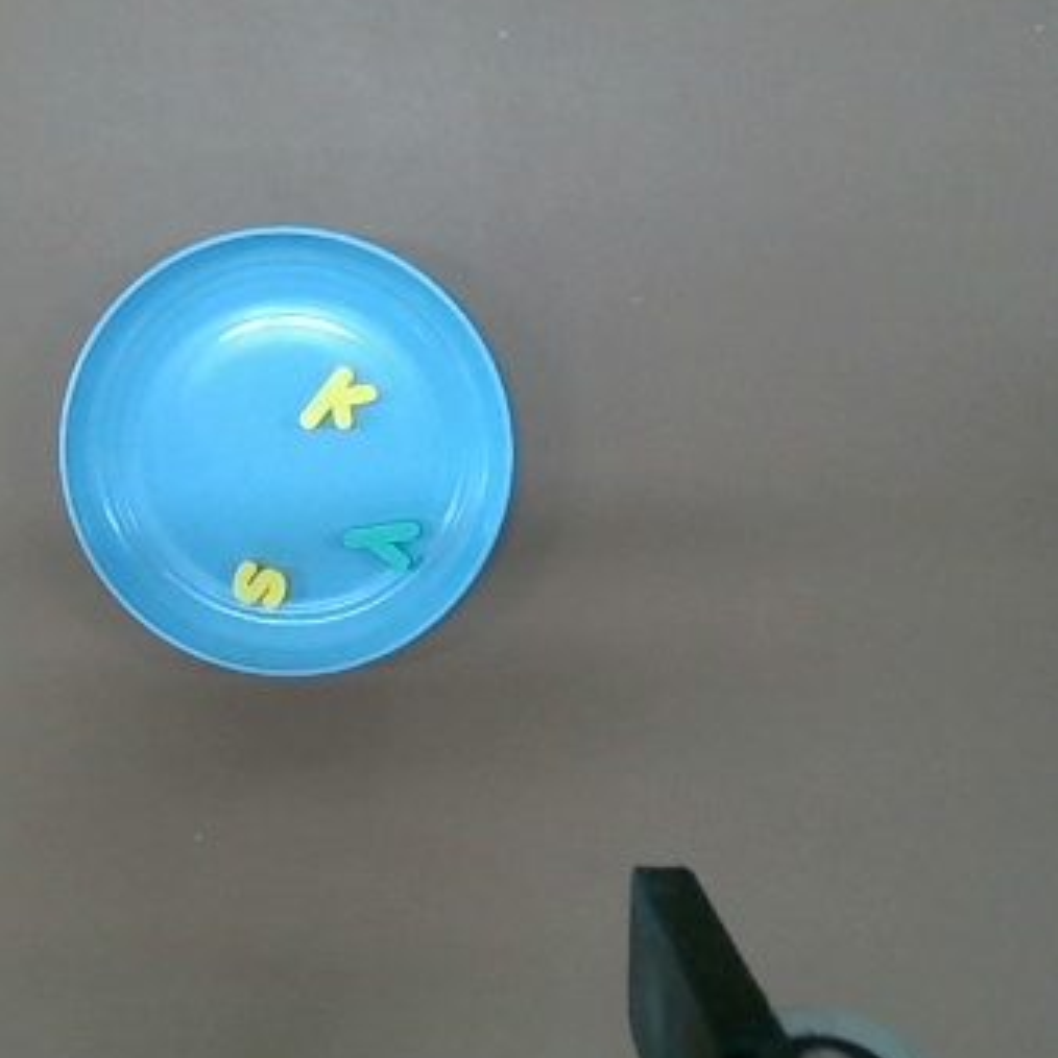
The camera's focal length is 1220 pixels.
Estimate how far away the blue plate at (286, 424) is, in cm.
53.1
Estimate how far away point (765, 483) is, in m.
0.548
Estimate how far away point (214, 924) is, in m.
0.584
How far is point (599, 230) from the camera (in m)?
0.535
